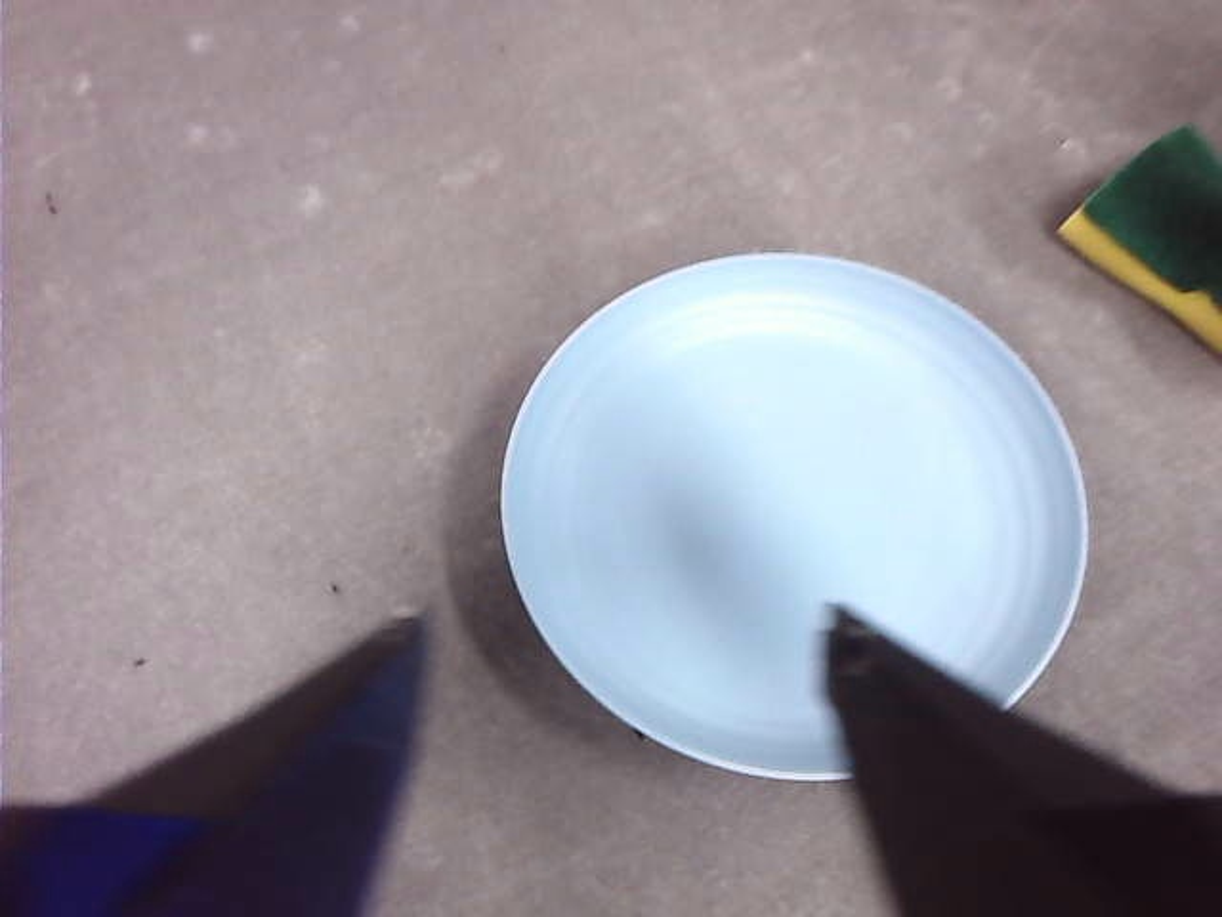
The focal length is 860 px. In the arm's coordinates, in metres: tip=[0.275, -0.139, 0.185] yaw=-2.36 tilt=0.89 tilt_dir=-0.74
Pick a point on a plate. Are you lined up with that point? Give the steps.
Plate: at (774, 438)
Spot straight below the gripper: (665, 814)
Error right in the picture ≈ 0.047 m
Error up in the picture ≈ 0.134 m
Picture right, in the arm's axes = (cos(yaw), sin(yaw)) = (cos(-2.36), sin(-2.36)) = (-0.710, -0.704)
Picture up, in the arm's axes = (-sin(yaw), cos(yaw)) = (0.704, -0.710)
Move = error right × picture right + error up × picture up = 0.047 × (-0.710, -0.704) + 0.134 × (0.704, -0.710) = (0.061, -0.128) m
Target = tip + move = (0.275, -0.139) + (0.061, -0.128) = (0.336, -0.267) m
Distance to move = √(0.061² + (-0.128)²) = 0.142 m
Lined up (within 0.02 m)? 0.142 ≥ 0.02, so no
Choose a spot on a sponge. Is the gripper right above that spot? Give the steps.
Sponge: at (1148, 228)
Spot straight below the gripper: (665, 814)
Error right in the picture ≈ 0.197 m
Error up in the picture ≈ 0.209 m
Picture right, in the arm's axes = (cos(yaw), sin(yaw)) = (cos(-2.36), sin(-2.36)) = (-0.710, -0.704)
Picture up, in the arm's axes = (-sin(yaw), cos(yaw)) = (0.704, -0.710)
Move = error right × picture right + error up × picture up = 0.197 × (-0.710, -0.704) + 0.209 × (0.704, -0.710) = (0.007, -0.287) m
Target = tip + move = (0.275, -0.139) + (0.007, -0.287) = (0.282, -0.426) m
Distance to move = √(0.007² + (-0.287)²) = 0.287 m
Lined up (within 0.02 m)? 0.287 ≥ 0.02, so no
